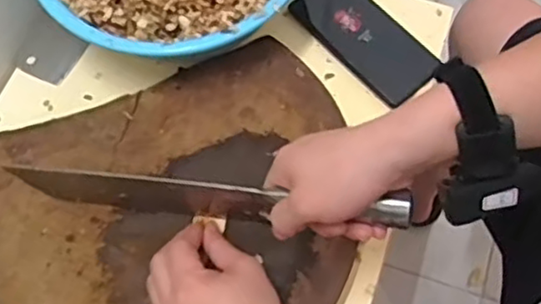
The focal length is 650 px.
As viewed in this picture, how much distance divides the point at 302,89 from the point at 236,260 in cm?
18.4

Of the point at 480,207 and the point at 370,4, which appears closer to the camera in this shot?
the point at 480,207

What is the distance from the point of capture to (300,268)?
55.1 cm

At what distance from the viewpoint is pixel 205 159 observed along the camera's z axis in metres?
0.59

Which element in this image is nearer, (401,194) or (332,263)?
(401,194)

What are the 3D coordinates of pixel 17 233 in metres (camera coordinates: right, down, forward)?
(-0.210, 0.067, 0.566)

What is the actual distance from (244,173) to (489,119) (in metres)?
0.26

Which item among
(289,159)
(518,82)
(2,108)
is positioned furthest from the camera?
(2,108)

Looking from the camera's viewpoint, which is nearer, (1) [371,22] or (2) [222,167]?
(2) [222,167]

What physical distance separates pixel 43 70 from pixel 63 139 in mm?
105

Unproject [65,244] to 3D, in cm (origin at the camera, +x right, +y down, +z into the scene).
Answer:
(-17.0, 7.6, 56.4)

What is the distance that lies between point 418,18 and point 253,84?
200 millimetres

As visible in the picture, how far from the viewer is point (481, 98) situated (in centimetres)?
39.3

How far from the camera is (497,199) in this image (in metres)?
0.43

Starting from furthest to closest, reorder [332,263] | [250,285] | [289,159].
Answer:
1. [332,263]
2. [250,285]
3. [289,159]

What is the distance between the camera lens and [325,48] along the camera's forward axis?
2.186 ft

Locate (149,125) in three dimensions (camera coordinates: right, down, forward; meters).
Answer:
(-0.110, -0.024, 0.601)

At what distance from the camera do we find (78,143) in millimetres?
599

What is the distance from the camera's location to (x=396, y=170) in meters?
0.40

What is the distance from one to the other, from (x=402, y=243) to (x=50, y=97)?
0.61m

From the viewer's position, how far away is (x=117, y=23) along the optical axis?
580mm

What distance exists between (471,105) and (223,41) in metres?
0.24

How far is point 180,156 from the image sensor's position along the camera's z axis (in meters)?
0.59
